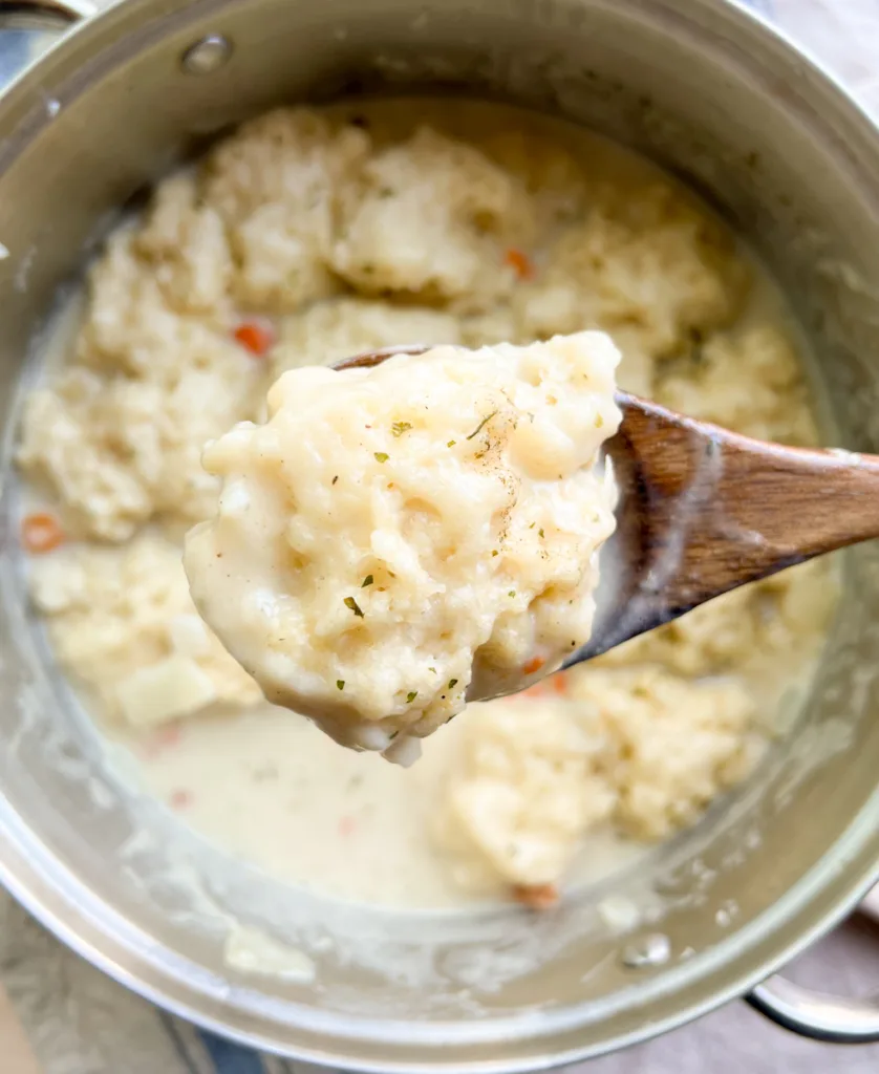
How big is the diced onion piece seen at (165, 691) along its longest side? Round it. Roughly 1 inch at its longest.
How wide does the large dumpling on spoon seen at (412, 532) measure? Round it. It's about 3 inches across.
Depth estimate for the diced onion piece seen at (165, 691), please. Round it. The depth is 15 inches.
Please give distance of the large dumpling on spoon seen at (412, 532) from the wooden spoon seen at (710, 512). Round it. roughly 3 inches
